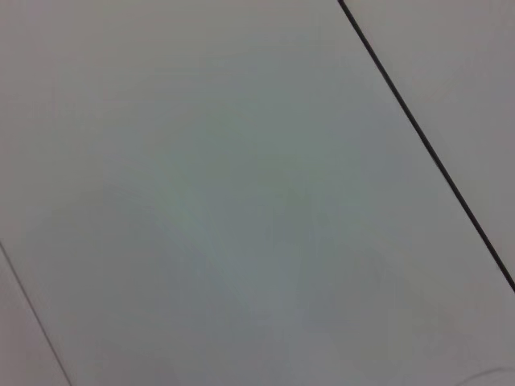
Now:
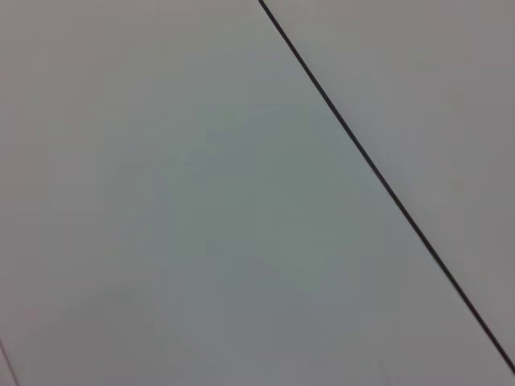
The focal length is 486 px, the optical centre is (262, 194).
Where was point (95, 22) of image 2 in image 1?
out of view
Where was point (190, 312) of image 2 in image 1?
[187, 209]
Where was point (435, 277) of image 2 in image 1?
[432, 176]
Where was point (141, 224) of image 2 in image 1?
[136, 122]
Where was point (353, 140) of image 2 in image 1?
[358, 34]
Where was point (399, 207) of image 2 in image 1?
[401, 106]
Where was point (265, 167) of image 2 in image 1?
[264, 63]
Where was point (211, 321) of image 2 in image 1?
[208, 218]
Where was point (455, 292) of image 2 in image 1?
[450, 191]
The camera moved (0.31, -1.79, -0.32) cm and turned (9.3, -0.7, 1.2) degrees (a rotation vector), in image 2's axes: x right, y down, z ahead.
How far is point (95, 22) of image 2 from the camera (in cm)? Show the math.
Same point in image 1: out of view, so can't triangulate
Estimated depth ≈ 47.0 cm
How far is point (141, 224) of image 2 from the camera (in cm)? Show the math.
Same point in image 1: (136, 122)
Lens distortion: small
Corrected for the turn = (136, 122) rotated by (-9.3, 0.7, -1.2) degrees = (143, 204)
Shift in y = 204 − 224 = -20 px
Pixels from centre = 204 − 194 = 10 px
Depth = (focal length × move down − pixels from centre × move ahead) ÷ shift = (486 × (-1.79) − 10 × (-0.32)) ÷ (-20) = (-869.94 − (-3.2)) ÷ (-20) = -866.74 ÷ (-20) = 43.3 cm
